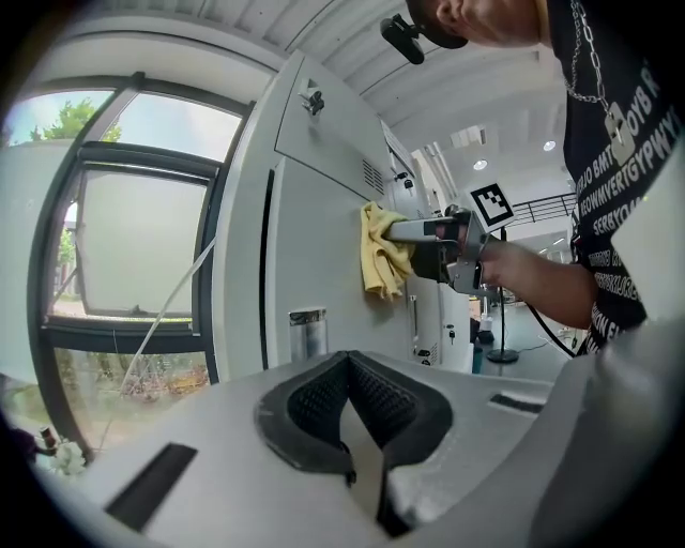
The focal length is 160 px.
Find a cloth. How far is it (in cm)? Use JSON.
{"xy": [380, 252], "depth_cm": 23.2}
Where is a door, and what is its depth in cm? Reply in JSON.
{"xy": [316, 258], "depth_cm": 16.3}
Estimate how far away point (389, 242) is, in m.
0.230
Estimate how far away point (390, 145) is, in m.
0.432
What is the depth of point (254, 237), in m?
0.135
